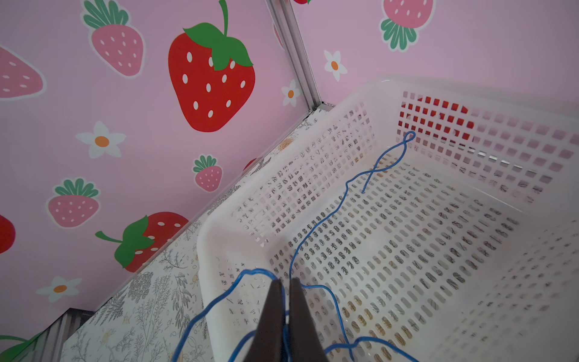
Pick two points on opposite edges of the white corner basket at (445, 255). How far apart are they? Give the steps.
Real size ≈ 29.8 cm
Edge pixels: (388, 77), (388, 340)
Size in pixels = 340 - 77 = 263 px
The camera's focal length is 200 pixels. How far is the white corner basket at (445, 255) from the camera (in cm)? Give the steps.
Depth = focal length × real size / size in pixels = 200 × 29.8 / 263 = 22.7 cm
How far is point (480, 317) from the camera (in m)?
0.184
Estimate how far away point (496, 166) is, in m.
0.225
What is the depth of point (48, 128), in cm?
31.0
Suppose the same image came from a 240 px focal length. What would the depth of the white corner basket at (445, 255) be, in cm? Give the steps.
Depth = focal length × real size / size in pixels = 240 × 29.8 / 263 = 27.2 cm
